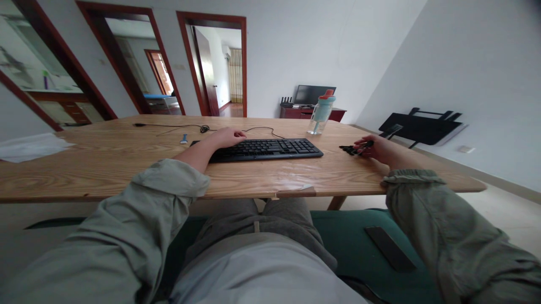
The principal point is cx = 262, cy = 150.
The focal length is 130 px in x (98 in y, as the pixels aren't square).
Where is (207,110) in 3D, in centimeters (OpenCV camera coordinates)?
(-115.4, -110.3, 274.0)

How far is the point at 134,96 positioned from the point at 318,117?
3326 millimetres

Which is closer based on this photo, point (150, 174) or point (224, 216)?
point (150, 174)

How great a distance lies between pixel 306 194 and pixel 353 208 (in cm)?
93.2

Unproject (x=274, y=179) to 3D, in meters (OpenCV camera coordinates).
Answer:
(0.031, 0.094, 0.312)

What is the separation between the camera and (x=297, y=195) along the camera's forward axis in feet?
0.937

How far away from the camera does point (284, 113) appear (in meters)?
2.399

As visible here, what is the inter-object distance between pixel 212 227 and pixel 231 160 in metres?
0.281

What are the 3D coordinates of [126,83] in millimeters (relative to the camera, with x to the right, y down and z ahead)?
(-2198, -1422, 2115)

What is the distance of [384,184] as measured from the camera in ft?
1.013

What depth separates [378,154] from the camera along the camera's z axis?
1.183ft

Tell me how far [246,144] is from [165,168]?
260 millimetres

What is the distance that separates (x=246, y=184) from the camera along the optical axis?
29.5 cm

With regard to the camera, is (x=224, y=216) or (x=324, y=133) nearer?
(x=224, y=216)

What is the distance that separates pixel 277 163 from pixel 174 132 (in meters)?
0.482

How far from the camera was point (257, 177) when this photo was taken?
31.8 centimetres

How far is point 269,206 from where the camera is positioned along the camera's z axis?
0.554 meters

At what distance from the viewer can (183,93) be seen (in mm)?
2283

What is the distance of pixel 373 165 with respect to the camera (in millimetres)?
398

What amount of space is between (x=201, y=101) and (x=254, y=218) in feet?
9.253

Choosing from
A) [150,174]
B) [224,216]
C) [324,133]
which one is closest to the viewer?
[150,174]

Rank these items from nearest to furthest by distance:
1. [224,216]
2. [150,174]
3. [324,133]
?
[150,174] → [224,216] → [324,133]
